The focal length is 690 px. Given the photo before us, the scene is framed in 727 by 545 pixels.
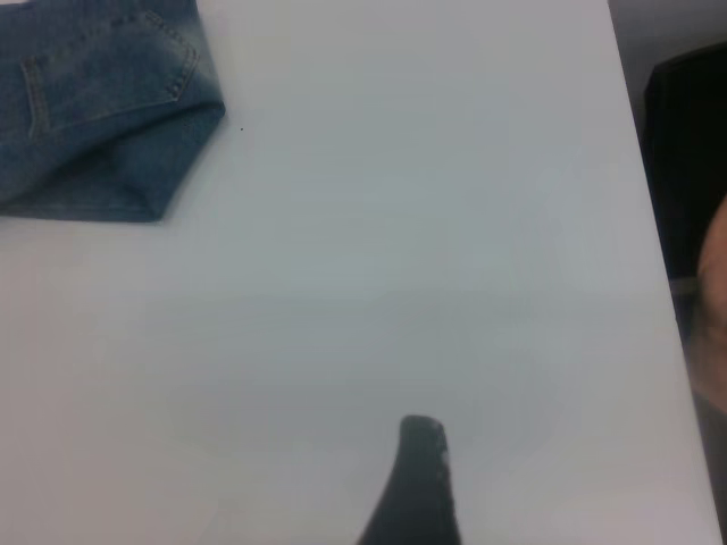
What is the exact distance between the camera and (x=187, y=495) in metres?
0.425

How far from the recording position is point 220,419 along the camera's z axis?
1.473ft

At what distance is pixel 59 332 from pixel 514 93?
1.314 ft

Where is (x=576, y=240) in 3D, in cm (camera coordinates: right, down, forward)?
(16.0, -2.8, 50.8)

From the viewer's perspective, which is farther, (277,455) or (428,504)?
(277,455)

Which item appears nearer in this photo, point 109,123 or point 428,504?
point 428,504

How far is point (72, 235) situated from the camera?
526 mm

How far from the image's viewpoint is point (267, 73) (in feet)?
1.969

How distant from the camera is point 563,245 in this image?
0.506 metres

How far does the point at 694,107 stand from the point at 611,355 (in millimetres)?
417

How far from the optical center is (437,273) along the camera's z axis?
19.65 inches

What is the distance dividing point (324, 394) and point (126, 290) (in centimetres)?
16.5

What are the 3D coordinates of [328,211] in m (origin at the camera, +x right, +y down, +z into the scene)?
(-0.022, -0.051, 0.528)

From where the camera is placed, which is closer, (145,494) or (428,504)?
(428,504)

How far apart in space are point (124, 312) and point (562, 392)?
0.999 feet

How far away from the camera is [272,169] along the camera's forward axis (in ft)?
1.806

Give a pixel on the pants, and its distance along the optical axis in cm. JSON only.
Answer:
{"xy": [91, 102], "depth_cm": 55.1}

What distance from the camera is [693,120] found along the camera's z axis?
2.448 feet
